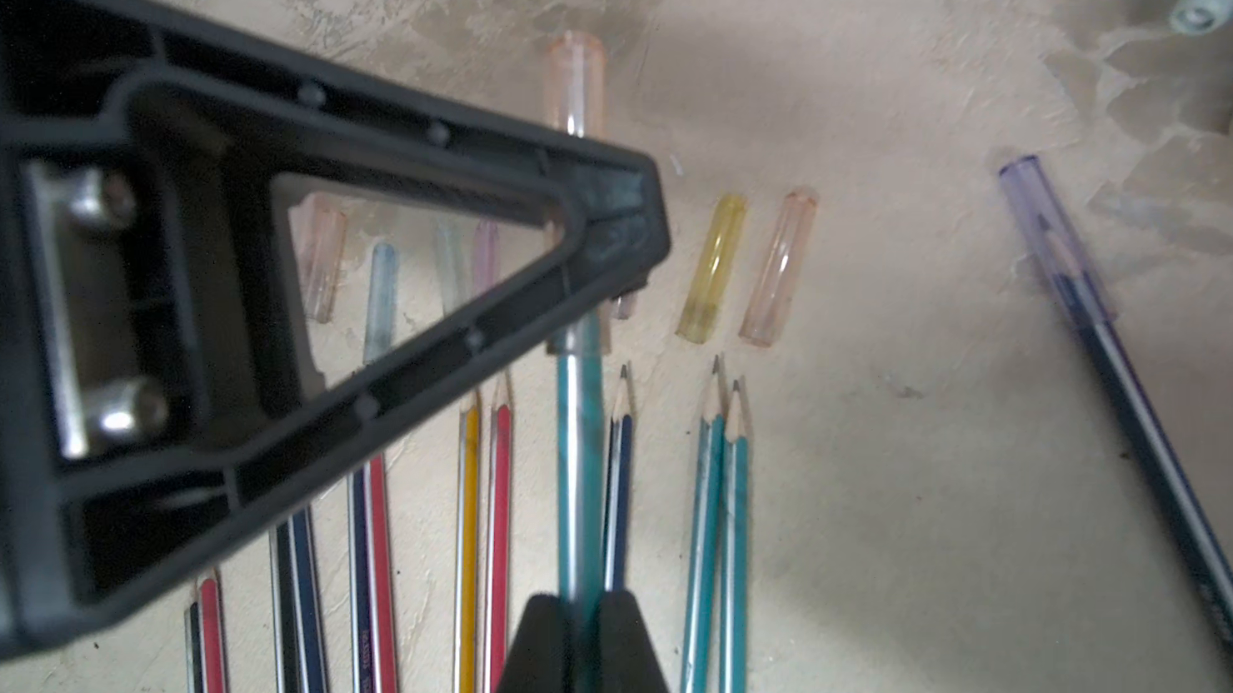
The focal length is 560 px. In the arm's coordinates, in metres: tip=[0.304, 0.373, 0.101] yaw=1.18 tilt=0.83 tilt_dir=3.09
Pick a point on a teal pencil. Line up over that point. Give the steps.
Teal pencil: at (574, 478)
Where the gripper would land: (678, 579)
Error right in the picture ≈ -0.002 m
Error up in the picture ≈ 0.024 m
Picture right, in the arm's axes = (cos(yaw), sin(yaw)) = (cos(1.18), sin(1.18)) = (0.381, 0.925)
Picture up, in the arm's axes = (-sin(yaw), cos(yaw)) = (-0.925, 0.381)
Move = error right × picture right + error up × picture up = -0.002 × (0.381, 0.925) + 0.024 × (-0.925, 0.381) = (-0.023, 0.007) m
New position = tip + move = (0.304, 0.373) + (-0.023, 0.007) = (0.281, 0.380) m
Distance to move = √((-0.023)² + 0.007²) = 0.024 m
Lined up before moving (within 0.02 m)? 0.024 ≥ 0.02, so no
